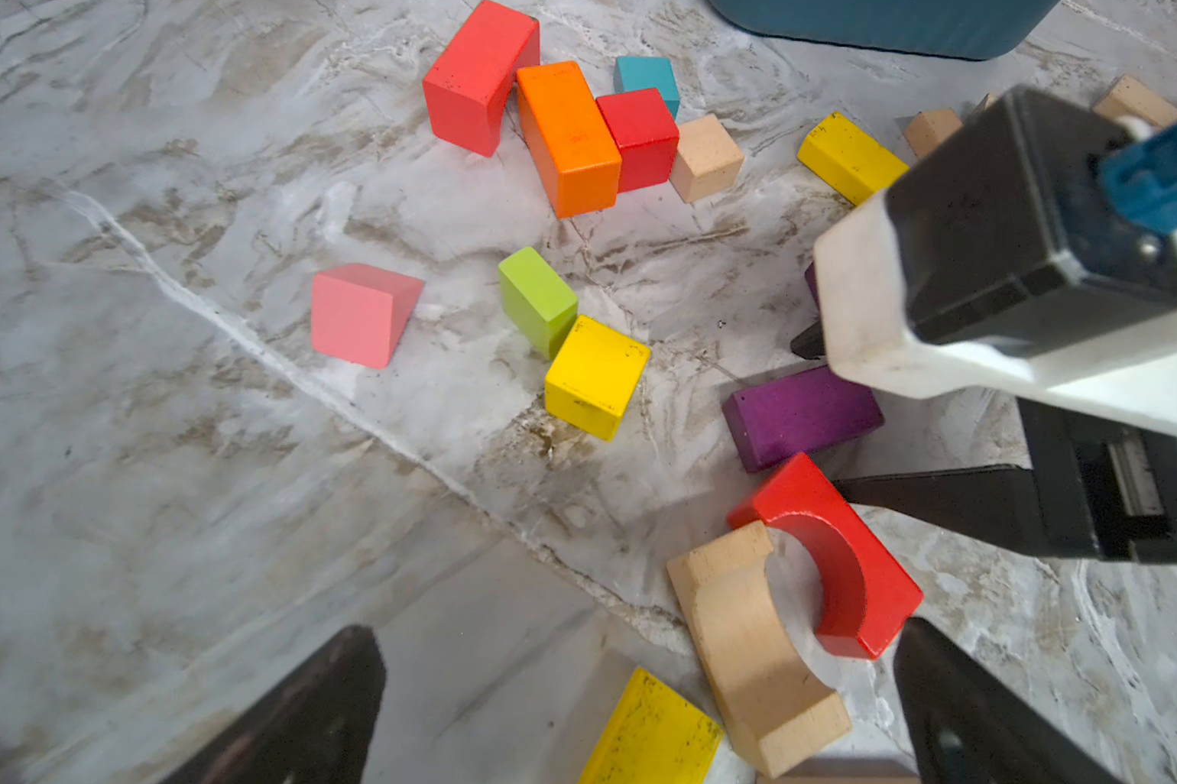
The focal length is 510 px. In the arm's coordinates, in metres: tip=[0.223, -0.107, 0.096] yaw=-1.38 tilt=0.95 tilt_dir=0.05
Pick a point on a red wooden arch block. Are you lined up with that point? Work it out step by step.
Red wooden arch block: pixel (834, 563)
Going straight down, the gripper lands at: (592, 642)
Gap right in the picture ≈ 0.084 m
Gap up in the picture ≈ 0.023 m
Picture right, in the arm's axes = (cos(yaw), sin(yaw)) = (cos(-1.38), sin(-1.38)) = (0.190, -0.982)
Picture up, in the arm's axes = (-sin(yaw), cos(yaw)) = (0.982, 0.190)
Move = gap right × picture right + gap up × picture up = 0.084 × (0.190, -0.982) + 0.023 × (0.982, 0.190) = (0.039, -0.078) m
Target = tip + move = (0.223, -0.107) + (0.039, -0.078) = (0.262, -0.185) m
Length of the move = √(0.039² + (-0.078)²) = 0.087 m
Lined up (within 0.02 m)? 0.087 ≥ 0.02, so no
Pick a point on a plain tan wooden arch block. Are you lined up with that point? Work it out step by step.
Plain tan wooden arch block: pixel (748, 643)
Going straight down, the gripper lands at: (592, 642)
Gap right in the picture ≈ 0.051 m
Gap up in the picture ≈ -0.001 m
Picture right, in the arm's axes = (cos(yaw), sin(yaw)) = (cos(-1.38), sin(-1.38)) = (0.190, -0.982)
Picture up, in the arm's axes = (-sin(yaw), cos(yaw)) = (0.982, 0.190)
Move = gap right × picture right + gap up × picture up = 0.051 × (0.190, -0.982) + (-0.001) × (0.982, 0.190) = (0.009, -0.050) m
Target = tip + move = (0.223, -0.107) + (0.009, -0.050) = (0.232, -0.157) m
Length of the move = √(0.009² + (-0.050)²) = 0.051 m
Lined up (within 0.02 m)? 0.051 ≥ 0.02, so no
